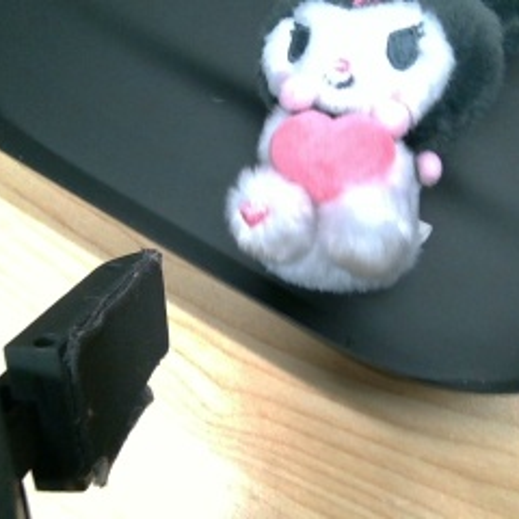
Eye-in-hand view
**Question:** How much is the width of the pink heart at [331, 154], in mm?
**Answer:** I'd put it at 29 mm.

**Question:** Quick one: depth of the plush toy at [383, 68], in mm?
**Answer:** Looks like 127 mm.

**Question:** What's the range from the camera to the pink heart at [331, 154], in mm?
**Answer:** The pink heart at [331, 154] sits about 119 mm away.

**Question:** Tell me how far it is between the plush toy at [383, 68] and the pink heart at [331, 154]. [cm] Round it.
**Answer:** It's about 3 cm.

